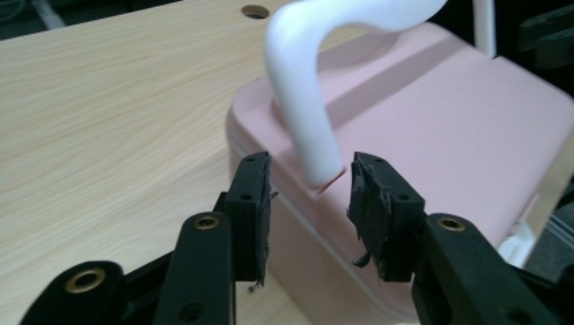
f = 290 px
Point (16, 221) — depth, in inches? 9.7 in
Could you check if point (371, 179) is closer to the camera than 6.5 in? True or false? true
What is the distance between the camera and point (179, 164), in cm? 30.5 cm
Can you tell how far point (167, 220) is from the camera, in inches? 10.6 in
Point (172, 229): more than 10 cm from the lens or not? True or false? true
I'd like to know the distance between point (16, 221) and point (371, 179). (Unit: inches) 12.0 in
